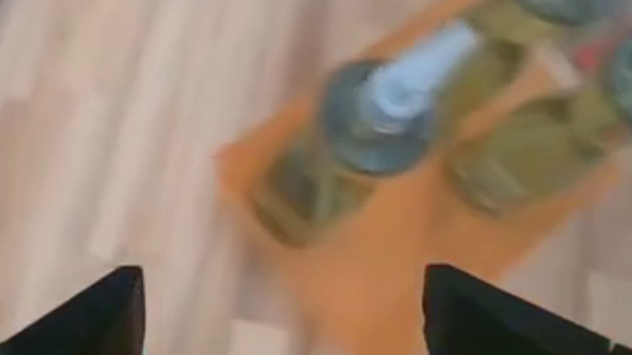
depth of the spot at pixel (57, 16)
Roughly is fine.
0.50 meters.
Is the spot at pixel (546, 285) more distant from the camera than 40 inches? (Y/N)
N.
